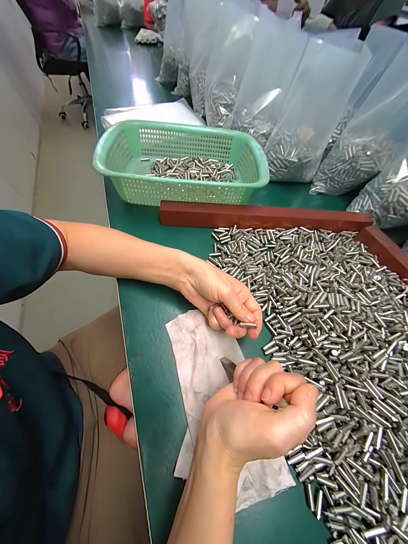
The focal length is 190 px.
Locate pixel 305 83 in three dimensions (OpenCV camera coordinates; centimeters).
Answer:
(18.4, -34.3, 34.2)

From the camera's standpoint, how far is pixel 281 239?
35.1 centimetres

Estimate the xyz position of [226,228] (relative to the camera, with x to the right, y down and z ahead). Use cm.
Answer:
(4.3, -8.4, 36.1)

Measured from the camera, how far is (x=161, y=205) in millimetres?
339

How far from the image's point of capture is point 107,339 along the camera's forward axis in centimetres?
43.5

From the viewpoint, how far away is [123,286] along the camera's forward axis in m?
0.284

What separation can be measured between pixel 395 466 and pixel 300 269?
0.237 metres

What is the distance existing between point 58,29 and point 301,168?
7.214 ft

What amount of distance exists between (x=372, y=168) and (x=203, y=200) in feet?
1.124

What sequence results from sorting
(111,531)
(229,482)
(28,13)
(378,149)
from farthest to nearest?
(28,13) > (378,149) > (111,531) > (229,482)

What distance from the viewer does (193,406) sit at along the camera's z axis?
216 mm

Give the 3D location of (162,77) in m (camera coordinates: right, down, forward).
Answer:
(-0.155, -0.731, 0.706)

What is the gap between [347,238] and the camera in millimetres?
364

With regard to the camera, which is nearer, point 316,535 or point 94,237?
point 94,237

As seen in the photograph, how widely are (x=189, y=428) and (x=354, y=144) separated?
1.832ft

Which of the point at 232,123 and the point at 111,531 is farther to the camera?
the point at 232,123

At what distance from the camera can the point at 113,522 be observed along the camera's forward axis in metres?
0.299

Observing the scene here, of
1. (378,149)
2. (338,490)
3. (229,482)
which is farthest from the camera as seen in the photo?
(378,149)

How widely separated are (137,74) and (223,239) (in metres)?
1.437

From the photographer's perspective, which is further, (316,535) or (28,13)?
(28,13)

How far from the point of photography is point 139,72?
3.604ft

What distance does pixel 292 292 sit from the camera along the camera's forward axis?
27.7 cm

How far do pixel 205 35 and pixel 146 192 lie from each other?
0.527m
